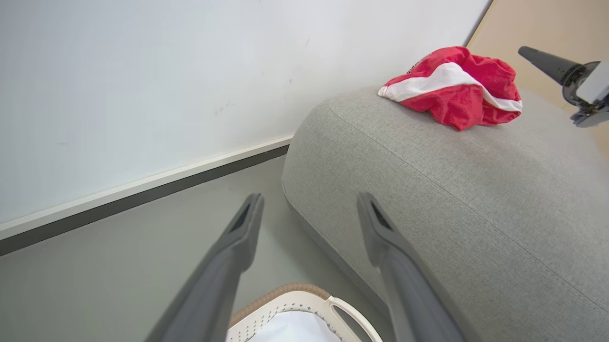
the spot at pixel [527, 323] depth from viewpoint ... 252 mm
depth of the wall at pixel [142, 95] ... 405 mm
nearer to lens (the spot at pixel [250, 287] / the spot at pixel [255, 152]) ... the spot at pixel [250, 287]
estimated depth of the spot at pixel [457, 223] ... 290 mm
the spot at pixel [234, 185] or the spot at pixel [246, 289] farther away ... the spot at pixel [234, 185]
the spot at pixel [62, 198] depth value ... 413 mm
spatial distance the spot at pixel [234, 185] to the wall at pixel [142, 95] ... 317 mm
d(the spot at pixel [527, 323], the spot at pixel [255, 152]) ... 654 mm
